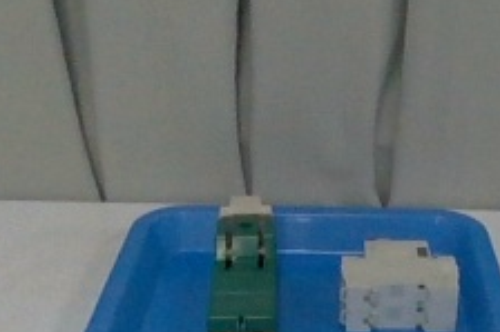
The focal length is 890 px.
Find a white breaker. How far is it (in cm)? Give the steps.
Location: (398, 288)
Endpoints: (342, 285), (458, 285)
Apparent size = 458 - 342 = 116 px
True size ≈ 7.5 cm
Depth = focal length × true size / apparent size = 890 × 7.5 / 116 = 57.5 cm
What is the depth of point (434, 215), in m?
0.69
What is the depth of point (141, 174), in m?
0.73
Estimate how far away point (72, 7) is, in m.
0.66
